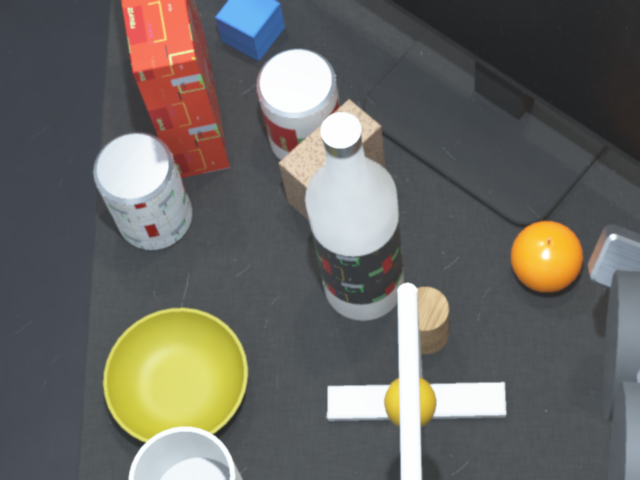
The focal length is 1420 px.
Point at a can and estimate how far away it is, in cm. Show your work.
Pixel: (143, 190)
Edge pixels: (108, 208), (178, 174)
Size in the image = √((178 - 108)² + (208 - 174)²) = 78 px
Actual size ≈ 7.2 cm
Depth = focal length · actual size / size in the image = 1420 · 7.2 / 78 = 131.1 cm
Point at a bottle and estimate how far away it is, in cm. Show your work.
Pixel: (355, 225)
Edge pixels: (309, 220), (397, 212)
Size in the image = √((397 - 309)² + (220 - 212)²) = 88 px
Actual size ≈ 7.3 cm
Depth = focal length · actual size / size in the image = 1420 · 7.3 / 88 = 117.8 cm
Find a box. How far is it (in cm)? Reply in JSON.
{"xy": [177, 81], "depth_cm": 125.0}
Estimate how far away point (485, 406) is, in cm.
127.5
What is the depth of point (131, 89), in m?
1.458
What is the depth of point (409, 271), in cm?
134.8
